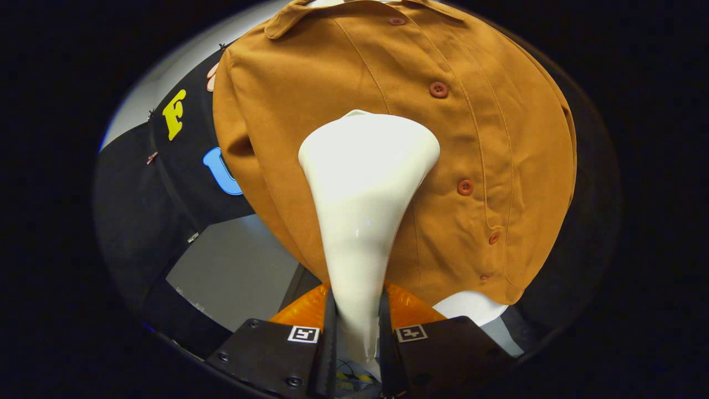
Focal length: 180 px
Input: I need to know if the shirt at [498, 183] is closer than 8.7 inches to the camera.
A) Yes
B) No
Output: A)
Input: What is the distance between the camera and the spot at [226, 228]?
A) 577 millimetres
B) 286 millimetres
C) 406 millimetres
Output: C)
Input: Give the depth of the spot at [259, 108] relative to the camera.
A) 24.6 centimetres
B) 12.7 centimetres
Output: B)
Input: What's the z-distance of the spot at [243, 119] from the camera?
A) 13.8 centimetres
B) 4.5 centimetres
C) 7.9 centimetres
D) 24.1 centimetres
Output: A)
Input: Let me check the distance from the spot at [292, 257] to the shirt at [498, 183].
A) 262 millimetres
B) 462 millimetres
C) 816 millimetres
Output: A)
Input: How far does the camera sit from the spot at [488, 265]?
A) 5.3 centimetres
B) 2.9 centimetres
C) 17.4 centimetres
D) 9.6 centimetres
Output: C)
